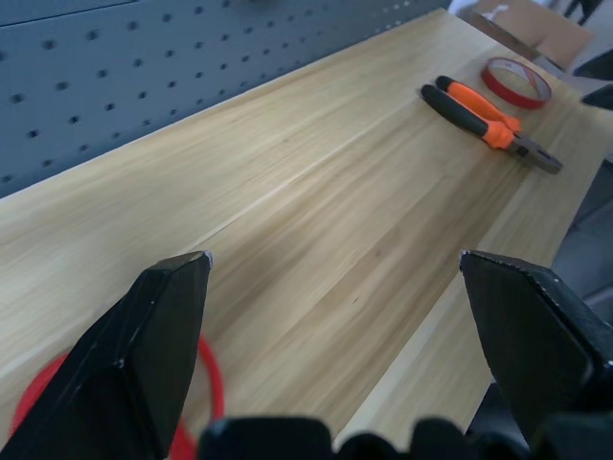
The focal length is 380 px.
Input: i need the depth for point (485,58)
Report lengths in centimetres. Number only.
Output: 49.8
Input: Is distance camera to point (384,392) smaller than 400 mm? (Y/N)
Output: Y
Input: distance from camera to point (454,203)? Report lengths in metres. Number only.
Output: 0.318
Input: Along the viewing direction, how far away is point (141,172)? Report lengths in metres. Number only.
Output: 0.263
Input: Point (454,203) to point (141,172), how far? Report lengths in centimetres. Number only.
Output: 24.7
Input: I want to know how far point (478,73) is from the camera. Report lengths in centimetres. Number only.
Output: 46.9
